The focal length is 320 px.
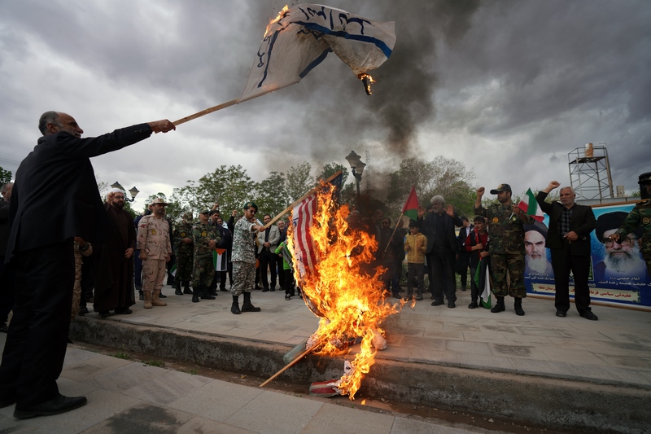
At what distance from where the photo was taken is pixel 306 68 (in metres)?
4.13

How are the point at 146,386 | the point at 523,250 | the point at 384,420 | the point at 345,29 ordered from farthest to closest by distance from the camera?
the point at 523,250 > the point at 345,29 > the point at 146,386 > the point at 384,420

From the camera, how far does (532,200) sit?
5.83m

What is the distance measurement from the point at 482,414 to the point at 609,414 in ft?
2.94

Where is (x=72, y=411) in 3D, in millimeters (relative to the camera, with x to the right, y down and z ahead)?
(-1996, 1531, 2516)

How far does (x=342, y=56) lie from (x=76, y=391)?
4701mm

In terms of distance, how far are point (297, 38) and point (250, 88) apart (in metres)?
1.00

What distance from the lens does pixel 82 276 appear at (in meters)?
5.71

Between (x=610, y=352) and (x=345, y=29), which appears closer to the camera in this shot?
(x=610, y=352)

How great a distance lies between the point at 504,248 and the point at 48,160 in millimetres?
6260

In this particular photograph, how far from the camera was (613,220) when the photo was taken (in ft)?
20.7

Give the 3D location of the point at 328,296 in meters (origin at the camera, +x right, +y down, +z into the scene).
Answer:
(0.03, 0.94, 3.77)

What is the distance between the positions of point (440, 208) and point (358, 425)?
5237 millimetres

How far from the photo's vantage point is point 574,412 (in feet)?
8.27

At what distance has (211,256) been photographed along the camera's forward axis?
7.65m

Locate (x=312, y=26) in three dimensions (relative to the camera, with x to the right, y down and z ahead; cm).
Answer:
(-17, -238, 399)

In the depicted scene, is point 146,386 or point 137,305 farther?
point 137,305

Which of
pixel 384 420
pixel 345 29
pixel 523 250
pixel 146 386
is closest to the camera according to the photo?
pixel 384 420

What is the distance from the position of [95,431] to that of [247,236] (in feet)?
12.9

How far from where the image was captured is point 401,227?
8867 mm

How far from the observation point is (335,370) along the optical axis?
3275 mm

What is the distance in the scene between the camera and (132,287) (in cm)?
588

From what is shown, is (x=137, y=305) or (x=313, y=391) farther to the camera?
(x=137, y=305)
